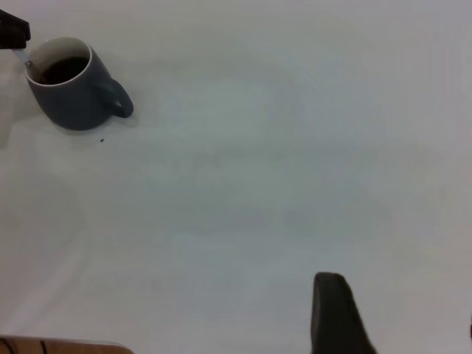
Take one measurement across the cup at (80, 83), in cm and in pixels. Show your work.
Real size: about 9.8 cm
Opposite edges: (43, 111), (104, 66)
Apparent size = sqrt((104 - 43)^2 + (111 - 66)^2) = 76 px
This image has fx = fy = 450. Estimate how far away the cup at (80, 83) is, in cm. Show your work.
Distance = focal length * real size / apparent size = 450 * 9.8 / 76 = 58.0 cm
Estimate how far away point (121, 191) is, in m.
0.54
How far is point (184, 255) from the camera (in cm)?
49.9
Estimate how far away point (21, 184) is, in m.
0.55
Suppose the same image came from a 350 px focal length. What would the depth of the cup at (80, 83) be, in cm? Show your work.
Distance = focal length * real size / apparent size = 350 * 9.8 / 76 = 45.1 cm
